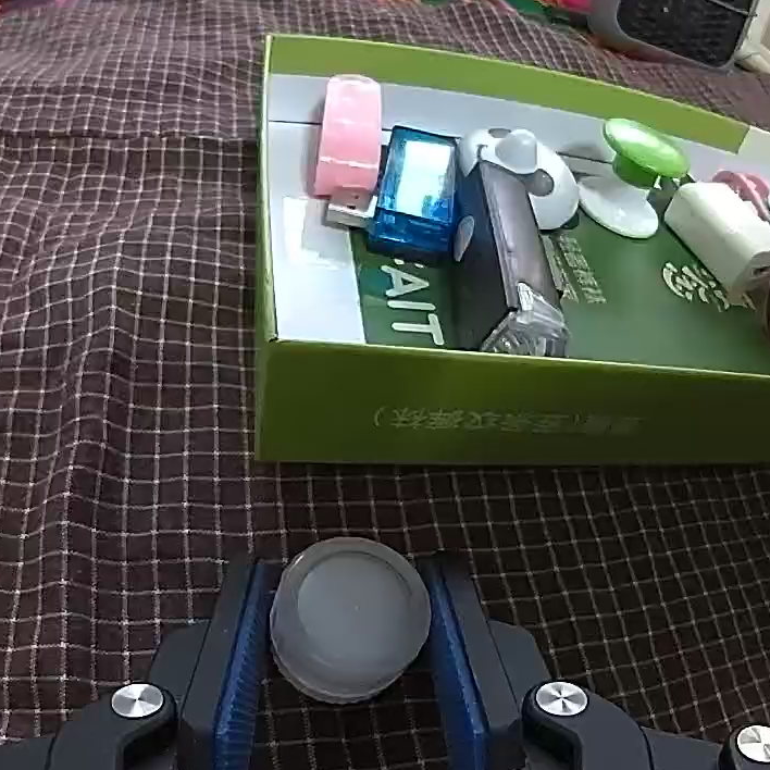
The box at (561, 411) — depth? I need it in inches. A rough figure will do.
about 5 in

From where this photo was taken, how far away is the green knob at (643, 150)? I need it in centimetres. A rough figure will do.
about 19 cm

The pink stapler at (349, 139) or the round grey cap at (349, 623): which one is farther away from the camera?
the pink stapler

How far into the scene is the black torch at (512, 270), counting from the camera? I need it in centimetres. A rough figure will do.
about 14 cm

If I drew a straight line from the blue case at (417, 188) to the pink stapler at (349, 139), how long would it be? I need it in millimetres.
about 25 mm

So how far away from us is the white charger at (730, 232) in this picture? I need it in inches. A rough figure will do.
about 8 in

